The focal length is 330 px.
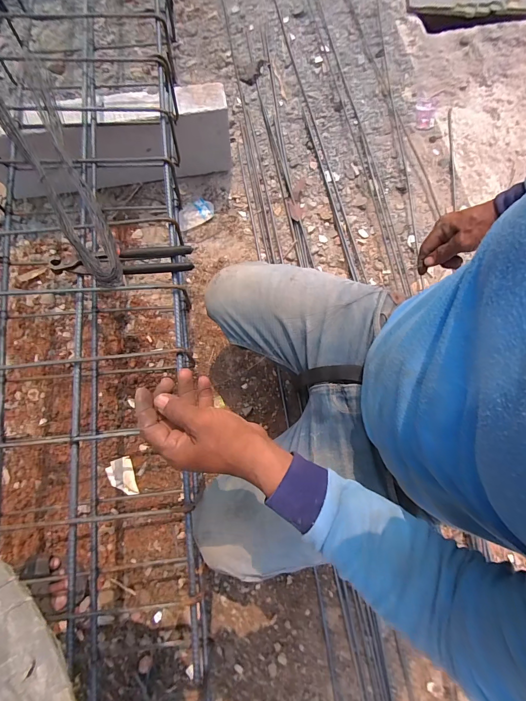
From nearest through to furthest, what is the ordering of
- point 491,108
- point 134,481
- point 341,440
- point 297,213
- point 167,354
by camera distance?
1. point 341,440
2. point 134,481
3. point 167,354
4. point 297,213
5. point 491,108

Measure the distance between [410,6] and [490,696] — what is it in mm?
1619

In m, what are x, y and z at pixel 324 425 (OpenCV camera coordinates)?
(0.088, 0.108, 0.469)

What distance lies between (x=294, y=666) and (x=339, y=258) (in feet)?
2.933

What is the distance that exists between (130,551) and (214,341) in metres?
0.478

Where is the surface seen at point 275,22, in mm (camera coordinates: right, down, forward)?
(41, -1058, 1052)

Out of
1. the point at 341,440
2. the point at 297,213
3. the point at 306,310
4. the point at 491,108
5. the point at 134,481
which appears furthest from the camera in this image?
the point at 491,108

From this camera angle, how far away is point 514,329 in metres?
0.195

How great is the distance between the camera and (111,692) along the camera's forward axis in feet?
1.989

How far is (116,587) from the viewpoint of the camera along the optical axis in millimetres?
652

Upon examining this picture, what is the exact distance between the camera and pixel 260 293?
1.771 ft

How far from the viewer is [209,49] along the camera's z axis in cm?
104.0

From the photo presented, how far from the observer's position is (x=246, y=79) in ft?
3.296

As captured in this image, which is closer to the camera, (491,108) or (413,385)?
(413,385)

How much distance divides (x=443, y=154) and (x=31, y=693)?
4.045ft

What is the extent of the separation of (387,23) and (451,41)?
0.692ft

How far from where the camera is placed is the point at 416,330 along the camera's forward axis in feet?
1.050

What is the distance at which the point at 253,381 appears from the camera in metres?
0.777

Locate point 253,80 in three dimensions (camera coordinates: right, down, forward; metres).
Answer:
(-0.030, -0.833, 1.004)

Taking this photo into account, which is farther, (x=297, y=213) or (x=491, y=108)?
(x=491, y=108)

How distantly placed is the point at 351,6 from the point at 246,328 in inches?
49.16

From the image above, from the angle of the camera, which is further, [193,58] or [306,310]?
[193,58]

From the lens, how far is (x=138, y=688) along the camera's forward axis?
2.003 ft
